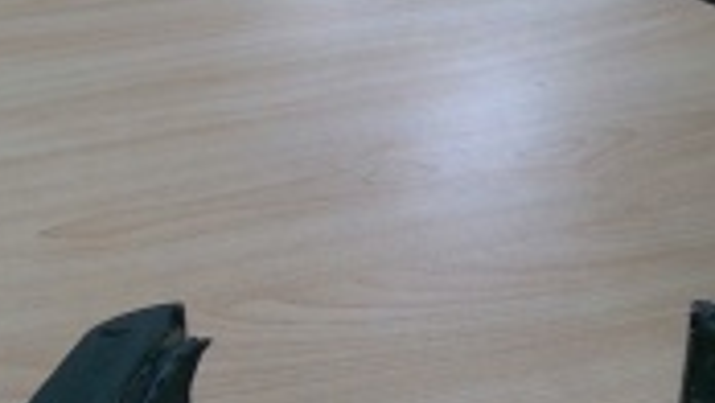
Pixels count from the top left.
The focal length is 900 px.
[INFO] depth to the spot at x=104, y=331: 92 mm
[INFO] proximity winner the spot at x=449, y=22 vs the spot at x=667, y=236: The spot at x=667, y=236
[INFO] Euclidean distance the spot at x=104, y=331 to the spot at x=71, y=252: 236 mm
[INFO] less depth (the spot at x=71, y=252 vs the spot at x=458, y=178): The spot at x=71, y=252
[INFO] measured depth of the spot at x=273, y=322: 300 mm
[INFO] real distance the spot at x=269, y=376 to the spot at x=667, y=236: 170 mm
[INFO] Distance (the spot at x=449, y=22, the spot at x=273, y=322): 220 mm
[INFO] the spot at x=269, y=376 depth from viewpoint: 282 mm
